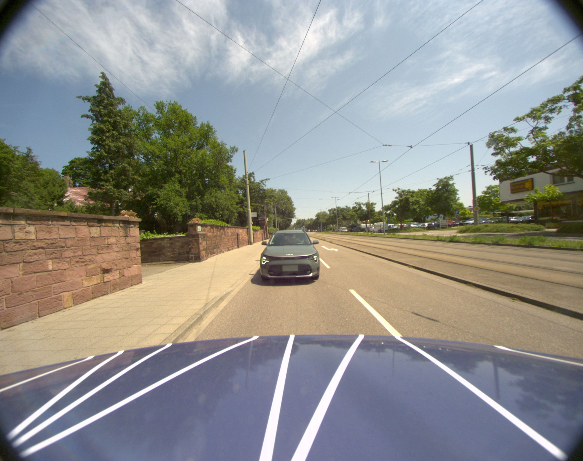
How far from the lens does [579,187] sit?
2031 cm

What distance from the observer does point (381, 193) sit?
2951cm

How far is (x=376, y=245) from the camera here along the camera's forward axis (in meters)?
16.9

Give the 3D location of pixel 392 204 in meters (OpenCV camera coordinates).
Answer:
(22.03, -6.20, 45.25)

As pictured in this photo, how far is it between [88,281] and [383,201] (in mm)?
28747

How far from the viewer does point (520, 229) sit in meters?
19.4

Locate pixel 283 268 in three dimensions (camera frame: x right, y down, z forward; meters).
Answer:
(-0.25, 0.97, 5.53)

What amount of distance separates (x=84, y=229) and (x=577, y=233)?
27.6 meters

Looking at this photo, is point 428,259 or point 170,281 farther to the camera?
point 428,259

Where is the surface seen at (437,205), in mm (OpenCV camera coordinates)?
(27380, -5205, 38633)

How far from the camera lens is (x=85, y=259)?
15.1 ft

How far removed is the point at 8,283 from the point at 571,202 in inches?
1581

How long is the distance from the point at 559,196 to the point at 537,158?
30.4ft

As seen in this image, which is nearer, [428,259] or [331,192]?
[428,259]

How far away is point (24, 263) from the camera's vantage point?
3548mm

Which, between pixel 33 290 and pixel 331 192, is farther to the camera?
pixel 331 192

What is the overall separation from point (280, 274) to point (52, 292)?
181 inches

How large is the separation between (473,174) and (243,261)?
28938 mm

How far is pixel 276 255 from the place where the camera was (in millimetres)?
6081

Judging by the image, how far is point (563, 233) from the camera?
15.8 meters

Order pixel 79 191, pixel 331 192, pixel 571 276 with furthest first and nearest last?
pixel 79 191
pixel 331 192
pixel 571 276

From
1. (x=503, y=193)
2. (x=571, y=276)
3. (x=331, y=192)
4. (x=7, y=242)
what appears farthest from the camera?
(x=503, y=193)

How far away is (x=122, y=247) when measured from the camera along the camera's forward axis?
5.61 m
